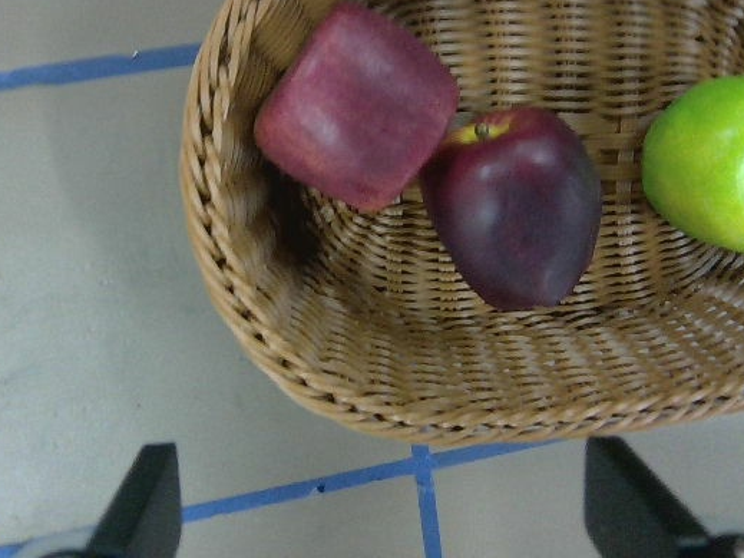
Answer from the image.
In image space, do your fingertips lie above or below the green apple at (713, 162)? The fingertips appear below the green apple at (713, 162) in the picture.
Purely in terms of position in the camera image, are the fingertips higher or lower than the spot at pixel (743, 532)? In the camera image, the fingertips appear higher than the spot at pixel (743, 532).
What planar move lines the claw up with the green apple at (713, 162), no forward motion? Translate 6.0 inches to the right and 2.6 inches up.
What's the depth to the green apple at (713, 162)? 11.3 inches or so.
